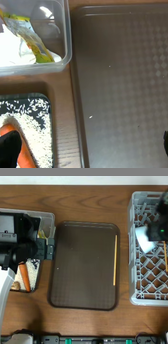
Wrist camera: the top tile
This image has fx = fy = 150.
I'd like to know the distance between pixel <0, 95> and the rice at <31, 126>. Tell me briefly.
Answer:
The vector from pixel <0, 95> to the rice at <31, 126> has a length of 3.4 in.
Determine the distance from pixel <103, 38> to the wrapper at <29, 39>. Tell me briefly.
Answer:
A string stretched from pixel <103, 38> to the wrapper at <29, 39> would measure 6.1 in.
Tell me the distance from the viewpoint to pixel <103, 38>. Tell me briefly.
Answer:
Looking through the camera, pixel <103, 38> is about 13.2 in away.
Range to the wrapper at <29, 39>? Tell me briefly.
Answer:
In this image, the depth of the wrapper at <29, 39> is roughly 10.7 in.
